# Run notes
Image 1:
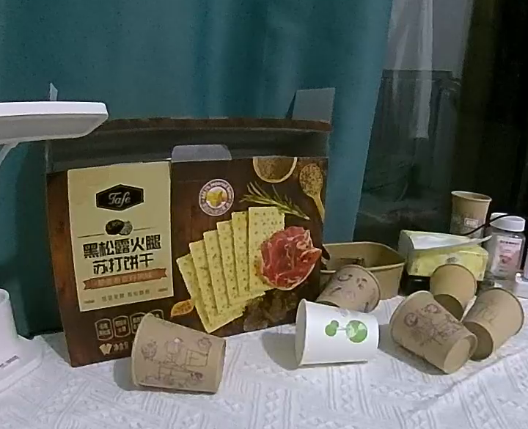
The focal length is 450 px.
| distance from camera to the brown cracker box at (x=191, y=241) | 0.500 meters |
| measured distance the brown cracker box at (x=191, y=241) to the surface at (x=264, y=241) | 0.090 meters |
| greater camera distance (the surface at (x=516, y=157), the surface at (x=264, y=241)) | the surface at (x=516, y=157) |
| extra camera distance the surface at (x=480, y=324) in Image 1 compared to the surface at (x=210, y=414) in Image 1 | 0.070 meters |
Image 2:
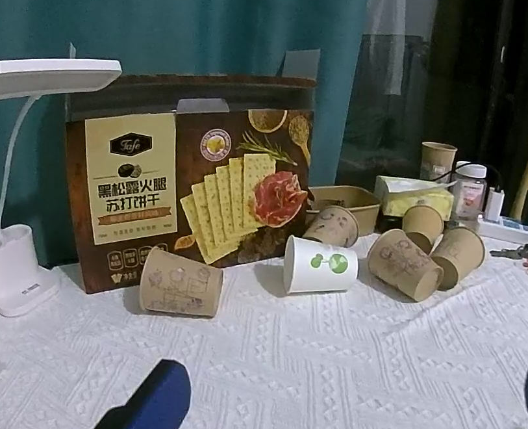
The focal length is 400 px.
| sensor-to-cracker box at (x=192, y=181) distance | 0.499 meters |
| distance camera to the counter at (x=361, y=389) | 0.338 meters |
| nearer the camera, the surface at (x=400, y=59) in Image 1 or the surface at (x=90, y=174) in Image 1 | the surface at (x=90, y=174) in Image 1 |
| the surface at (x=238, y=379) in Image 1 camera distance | 0.451 meters |
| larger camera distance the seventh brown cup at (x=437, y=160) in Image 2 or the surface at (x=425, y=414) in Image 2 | the seventh brown cup at (x=437, y=160) in Image 2 |
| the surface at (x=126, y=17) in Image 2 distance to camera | 0.487 meters |
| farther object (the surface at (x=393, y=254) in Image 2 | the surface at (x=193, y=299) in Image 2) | the surface at (x=393, y=254) in Image 2 |
